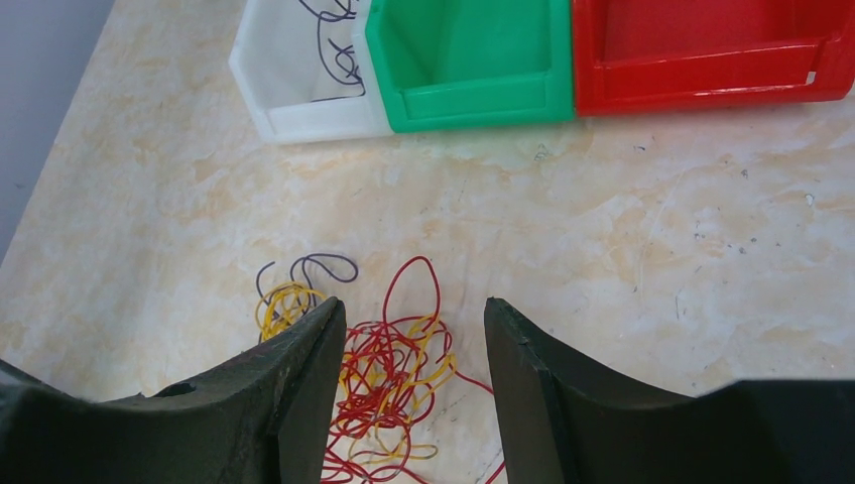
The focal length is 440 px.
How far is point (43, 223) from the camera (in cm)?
52.9
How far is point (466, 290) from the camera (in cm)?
27.8
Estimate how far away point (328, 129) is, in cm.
32.3
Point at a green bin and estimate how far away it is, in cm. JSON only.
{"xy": [470, 55], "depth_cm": 32.5}
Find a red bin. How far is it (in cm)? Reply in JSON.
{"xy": [681, 63], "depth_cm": 21.5}
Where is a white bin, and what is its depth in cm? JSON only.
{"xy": [307, 108], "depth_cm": 32.1}
